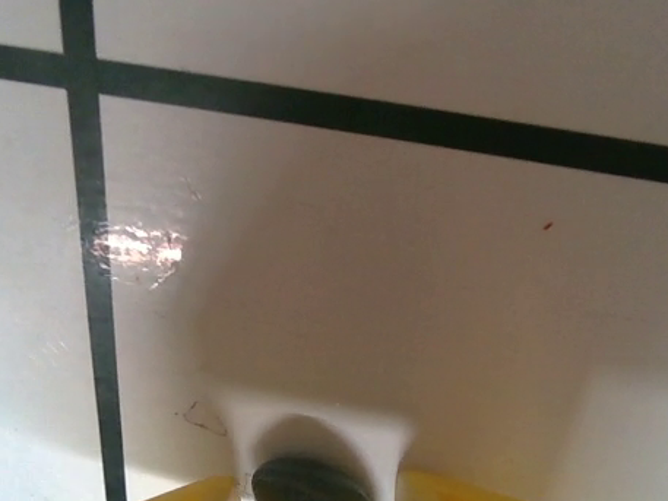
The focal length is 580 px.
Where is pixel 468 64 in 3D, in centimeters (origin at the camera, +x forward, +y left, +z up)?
(6.2, -1.4, 1.9)

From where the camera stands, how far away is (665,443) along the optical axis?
81 millimetres

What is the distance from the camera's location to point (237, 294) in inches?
3.04

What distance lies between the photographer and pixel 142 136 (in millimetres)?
69

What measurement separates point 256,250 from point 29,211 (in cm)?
3.1

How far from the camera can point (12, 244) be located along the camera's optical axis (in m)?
0.077

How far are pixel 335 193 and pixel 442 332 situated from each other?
0.024 meters

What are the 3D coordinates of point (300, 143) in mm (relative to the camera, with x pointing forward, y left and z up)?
(67, 4, 12)

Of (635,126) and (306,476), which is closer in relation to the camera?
(635,126)

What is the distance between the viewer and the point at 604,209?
67 mm

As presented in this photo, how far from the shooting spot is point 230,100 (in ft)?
0.215

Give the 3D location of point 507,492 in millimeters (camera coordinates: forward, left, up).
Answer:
(88, -27, -38)

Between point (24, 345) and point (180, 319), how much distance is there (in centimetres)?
2.7

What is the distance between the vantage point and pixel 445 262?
2.84 inches

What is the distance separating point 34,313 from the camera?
82mm

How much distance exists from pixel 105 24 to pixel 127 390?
5.3 cm

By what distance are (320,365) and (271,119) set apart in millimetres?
35

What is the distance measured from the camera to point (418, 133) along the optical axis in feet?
0.214
